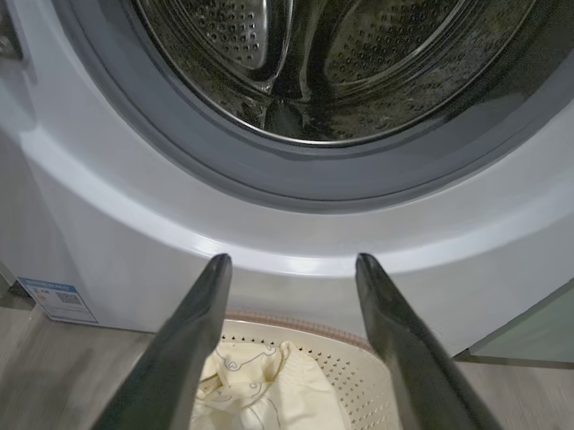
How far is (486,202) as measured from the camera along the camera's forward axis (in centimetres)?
26.4

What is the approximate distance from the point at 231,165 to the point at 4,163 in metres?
0.172

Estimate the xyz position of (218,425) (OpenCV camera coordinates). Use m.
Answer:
(-0.073, 0.225, 0.341)

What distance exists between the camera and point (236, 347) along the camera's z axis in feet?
1.294

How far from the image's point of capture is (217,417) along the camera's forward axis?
346 mm

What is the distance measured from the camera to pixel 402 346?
0.069 meters

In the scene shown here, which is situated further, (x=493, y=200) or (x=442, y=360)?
(x=493, y=200)

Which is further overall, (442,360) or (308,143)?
(308,143)

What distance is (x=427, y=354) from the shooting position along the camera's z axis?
6.6 centimetres

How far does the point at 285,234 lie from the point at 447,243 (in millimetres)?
152

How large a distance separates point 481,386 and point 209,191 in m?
0.547

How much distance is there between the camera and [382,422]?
1.198 ft

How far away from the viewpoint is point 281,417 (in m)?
0.312

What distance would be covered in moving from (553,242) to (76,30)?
0.388 metres

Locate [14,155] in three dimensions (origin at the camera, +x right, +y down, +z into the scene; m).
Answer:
(-0.201, -0.044, 0.236)

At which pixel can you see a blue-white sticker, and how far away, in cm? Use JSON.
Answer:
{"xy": [58, 301], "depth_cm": 41.4}

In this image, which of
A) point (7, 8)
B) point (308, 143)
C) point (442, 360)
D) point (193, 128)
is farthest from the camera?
point (308, 143)

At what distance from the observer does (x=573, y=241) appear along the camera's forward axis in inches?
10.44
